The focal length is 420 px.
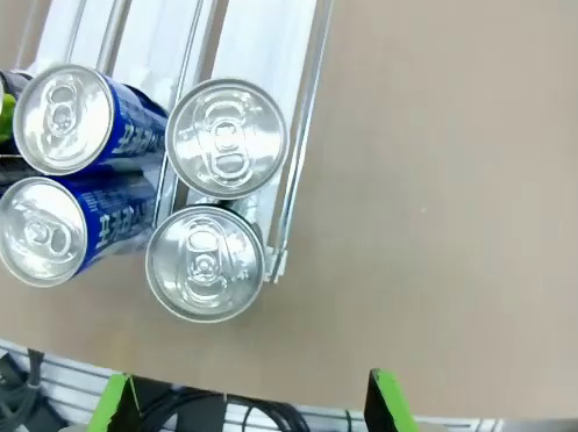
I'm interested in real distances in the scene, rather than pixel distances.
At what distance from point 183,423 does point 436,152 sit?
424 mm

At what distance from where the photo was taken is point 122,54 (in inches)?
11.43

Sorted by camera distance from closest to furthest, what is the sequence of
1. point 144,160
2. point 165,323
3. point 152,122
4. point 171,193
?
point 152,122 < point 144,160 < point 171,193 < point 165,323

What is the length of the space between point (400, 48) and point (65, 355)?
0.381 metres

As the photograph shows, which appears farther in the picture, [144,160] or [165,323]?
[165,323]

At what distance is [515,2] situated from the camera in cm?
31.5

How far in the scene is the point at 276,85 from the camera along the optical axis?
302 mm

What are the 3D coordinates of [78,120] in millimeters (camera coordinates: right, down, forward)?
(-90, -43, 165)

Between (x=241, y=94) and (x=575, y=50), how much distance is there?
354mm

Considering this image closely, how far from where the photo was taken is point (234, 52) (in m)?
0.297

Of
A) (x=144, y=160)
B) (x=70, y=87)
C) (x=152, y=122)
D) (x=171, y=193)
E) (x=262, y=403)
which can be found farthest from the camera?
(x=262, y=403)

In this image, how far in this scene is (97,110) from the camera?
16.7cm

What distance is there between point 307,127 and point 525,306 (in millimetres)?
254

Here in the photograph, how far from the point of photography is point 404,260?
1.085 ft

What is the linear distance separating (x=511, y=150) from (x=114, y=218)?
1.023ft

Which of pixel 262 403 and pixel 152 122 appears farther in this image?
pixel 262 403

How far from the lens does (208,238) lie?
175 mm

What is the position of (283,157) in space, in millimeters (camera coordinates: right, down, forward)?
(-2, -25, 176)

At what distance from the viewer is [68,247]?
17.0 centimetres

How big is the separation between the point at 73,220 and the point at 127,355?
196mm

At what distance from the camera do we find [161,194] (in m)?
0.291

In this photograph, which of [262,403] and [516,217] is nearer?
[516,217]

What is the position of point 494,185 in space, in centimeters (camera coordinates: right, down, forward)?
(17.4, -2.8, 33.0)
